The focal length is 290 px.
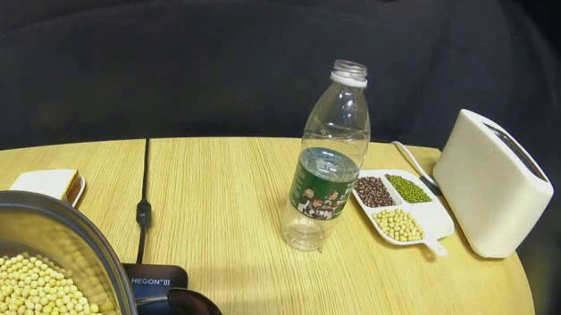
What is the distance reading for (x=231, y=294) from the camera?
250mm

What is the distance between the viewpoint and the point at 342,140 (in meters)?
0.248

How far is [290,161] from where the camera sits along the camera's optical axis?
0.496 m

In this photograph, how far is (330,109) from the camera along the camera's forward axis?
24.6cm

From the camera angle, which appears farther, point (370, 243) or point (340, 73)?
point (370, 243)

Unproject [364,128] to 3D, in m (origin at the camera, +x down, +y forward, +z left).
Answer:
(-0.030, 0.245, -0.072)

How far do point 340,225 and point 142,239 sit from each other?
0.246 meters

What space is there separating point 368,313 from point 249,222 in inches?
7.28

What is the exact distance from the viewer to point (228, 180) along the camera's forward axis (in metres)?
0.420

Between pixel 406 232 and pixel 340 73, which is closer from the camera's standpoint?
pixel 340 73

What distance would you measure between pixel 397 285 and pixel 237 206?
0.231 metres

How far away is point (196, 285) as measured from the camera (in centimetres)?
25.1

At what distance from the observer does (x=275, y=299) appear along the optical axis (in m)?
0.254

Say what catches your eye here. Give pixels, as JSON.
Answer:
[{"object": "induction cooktop", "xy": [155, 281]}]

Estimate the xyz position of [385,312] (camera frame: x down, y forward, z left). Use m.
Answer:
(0.165, 0.261, -0.129)

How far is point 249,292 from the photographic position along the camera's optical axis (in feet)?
0.840

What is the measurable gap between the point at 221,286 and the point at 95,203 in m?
0.220
